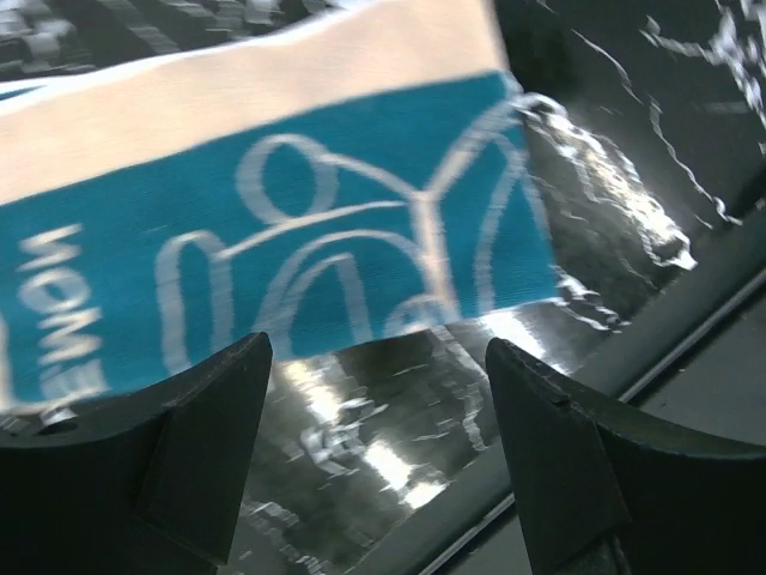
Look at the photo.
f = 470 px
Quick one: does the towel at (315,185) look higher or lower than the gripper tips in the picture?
higher
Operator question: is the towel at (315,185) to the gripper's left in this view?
yes
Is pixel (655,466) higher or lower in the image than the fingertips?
lower
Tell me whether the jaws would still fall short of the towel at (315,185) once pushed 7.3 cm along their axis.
yes
